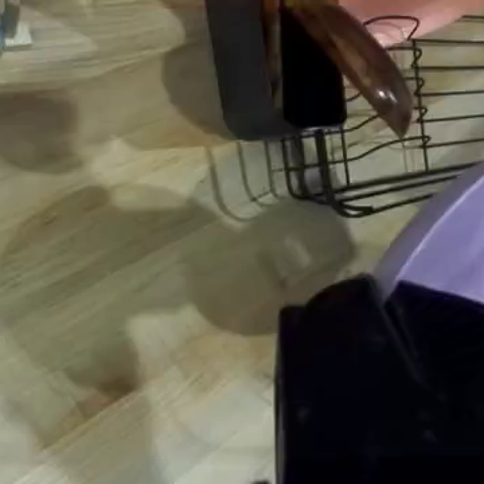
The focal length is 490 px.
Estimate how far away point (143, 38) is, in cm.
38.1
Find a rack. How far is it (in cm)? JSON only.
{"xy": [362, 172], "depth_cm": 50.3}
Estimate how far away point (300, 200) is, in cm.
46.5
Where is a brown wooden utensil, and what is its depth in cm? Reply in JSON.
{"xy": [339, 32], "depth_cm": 20.3}
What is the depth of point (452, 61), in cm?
56.0
